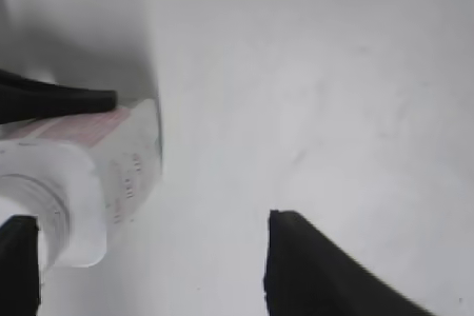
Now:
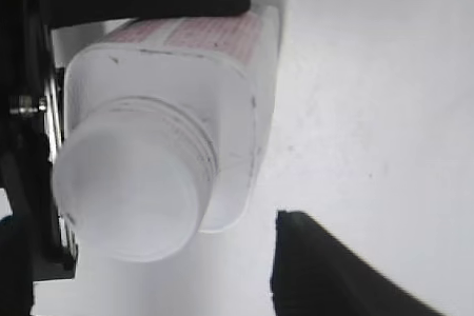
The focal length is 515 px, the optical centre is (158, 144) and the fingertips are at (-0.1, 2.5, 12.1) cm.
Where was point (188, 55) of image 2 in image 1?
[47, 145]
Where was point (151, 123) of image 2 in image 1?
[12, 190]
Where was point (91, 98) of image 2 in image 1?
out of view
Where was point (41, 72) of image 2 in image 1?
out of view
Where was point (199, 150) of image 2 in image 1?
[47, 207]
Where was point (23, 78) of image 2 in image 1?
out of view
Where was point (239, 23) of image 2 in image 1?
[105, 117]
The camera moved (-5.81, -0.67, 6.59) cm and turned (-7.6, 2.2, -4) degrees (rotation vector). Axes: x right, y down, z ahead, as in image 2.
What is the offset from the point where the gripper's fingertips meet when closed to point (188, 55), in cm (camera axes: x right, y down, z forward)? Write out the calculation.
In image 1: (47, 145)
Lens distortion: small
Corrected for the turn = (47, 145) rotated by (7.6, -2.2, 4) degrees = (28, 67)
Disparity in x = 28 - 188 = -160 px
Pixels from centre = 28 - 158 = -130 px
Depth = (focal length · move right - pixels from centre · move ahead) / disparity = (515 · (-5.81) - (-130) · 6.59) / (-160) = (-2992.15 - (-856.7)) / (-160) = -2135.45 / (-160) = 13.3 cm
Right of the camera = (x - centre x) · depth / focal length = (188 - 158) · 13.3 / 515 = 0.8 cm
Down from the camera = (y - centre y) · depth / focal length = (55 - 144) · 13.3 / 515 = -2.3 cm
From the fingertips = (right, down, depth) - fingertips = (0.8, -2.3, 13.3) - (-0.1, 2.5, 12.1) = (0.9, -4.8, 1.2) cm
Would closing now pinch that exact spot? no
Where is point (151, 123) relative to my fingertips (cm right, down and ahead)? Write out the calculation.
In image 1: (12, 190)
Lens distortion: small
Corrected for the turn = (12, 190) rotated by (7.6, -2.2, 4) degrees = (-10, 111)
Disparity in x = -10 - 151 = -161 px
Pixels from centre = -10 - 158 = -168 px
Depth = (focal length · move right - pixels from centre · move ahead) / disparity = (515 · (-5.81) - (-168) · 6.59) / (-161) = (-2992.15 - (-1107.12)) / (-161) = -1885.03 / (-161) = 11.7 cm
Right of the camera = (x - centre x) · depth / focal length = (151 - 158) · 11.7 / 515 = -0.2 cm
Down from the camera = (y - centre y) · depth / focal length = (123 - 144) · 11.7 / 515 = -0.5 cm
From the fingertips = (right, down, depth) - fingertips = (-0.2, -0.5, 11.7) - (-0.1, 2.5, 12.1) = (-0.1, -3.0, -0.4) cm
Would closing now pinch that exact spot? no
